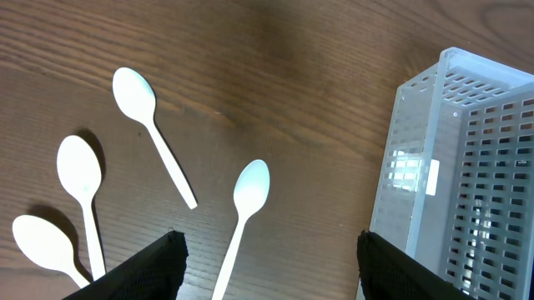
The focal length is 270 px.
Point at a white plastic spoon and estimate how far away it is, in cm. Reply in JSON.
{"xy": [251, 191], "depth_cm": 30.2}
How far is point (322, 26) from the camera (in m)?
0.34
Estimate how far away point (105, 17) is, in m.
0.29
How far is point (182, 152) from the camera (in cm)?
29.5
